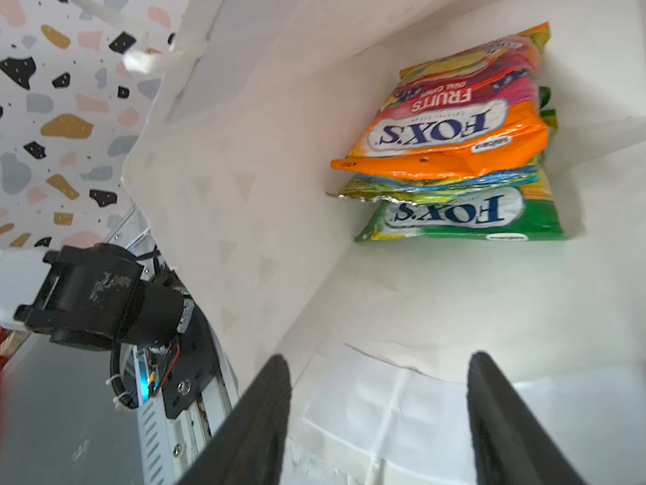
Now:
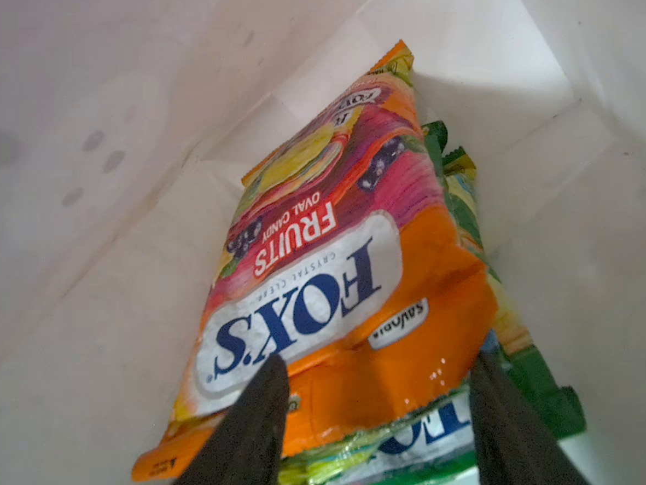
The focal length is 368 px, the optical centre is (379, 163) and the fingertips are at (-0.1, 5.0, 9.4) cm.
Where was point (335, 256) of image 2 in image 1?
[464, 113]
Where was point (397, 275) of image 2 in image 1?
[503, 124]
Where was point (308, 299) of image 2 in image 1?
[442, 127]
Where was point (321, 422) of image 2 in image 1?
[437, 169]
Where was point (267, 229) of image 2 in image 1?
[424, 92]
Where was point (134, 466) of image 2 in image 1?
[331, 162]
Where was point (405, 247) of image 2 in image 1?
[508, 114]
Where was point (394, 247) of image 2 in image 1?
[501, 114]
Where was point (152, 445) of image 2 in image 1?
[340, 158]
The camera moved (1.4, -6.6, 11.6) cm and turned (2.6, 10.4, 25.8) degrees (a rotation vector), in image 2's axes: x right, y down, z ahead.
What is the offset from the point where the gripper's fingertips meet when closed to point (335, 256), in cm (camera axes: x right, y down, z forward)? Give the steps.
Same point in image 1: (464, 113)
Lens distortion: small
Without the rotation = (464, 113) rotated by (-2.6, -10.4, -25.8) degrees = (372, 114)
Shift in y = 114 − 256 = -142 px
Pixels from centre = 114 − 163 = -49 px
Depth = (focal length × move down − pixels from centre × move ahead) ÷ shift = (368 × (-6.6) − (-49) × 11.6) ÷ (-142) = (-2428.8 − (-568.4)) ÷ (-142) = -1860.4 ÷ (-142) = 13.1 cm
Right of the camera ≈ -1.6 cm
Down from the camera ≈ 3.1 cm
From the fingertips = (right, down, depth) − fingertips = (-1.6, 3.1, 13.1) − (-0.1, 5.0, 9.4) = (-1.5, -1.9, 3.7) cm
If I closed now, would that point be between the fingertips? no
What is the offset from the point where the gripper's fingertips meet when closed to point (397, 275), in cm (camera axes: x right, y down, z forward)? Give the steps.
Same point in image 1: (503, 124)
Lens distortion: small
Without the rotation = (503, 124) rotated by (-2.6, -10.4, -25.8) degrees = (410, 108)
Shift in y = 108 − 275 = -167 px
Pixels from centre = 108 − 163 = -55 px
Depth = (focal length × move down − pixels from centre × move ahead) ÷ shift = (368 × (-6.6) − (-55) × 11.6) ÷ (-167) = (-2428.8 − (-638)) ÷ (-167) = -1790.8 ÷ (-167) = 10.7 cm
Right of the camera ≈ 0.5 cm
Down from the camera ≈ 3.0 cm
From the fingertips = (right, down, depth) − fingertips = (0.5, 3.0, 10.7) − (-0.1, 5.0, 9.4) = (0.6, -2.0, 1.3) cm
If I closed now, would that point be between the fingertips? no
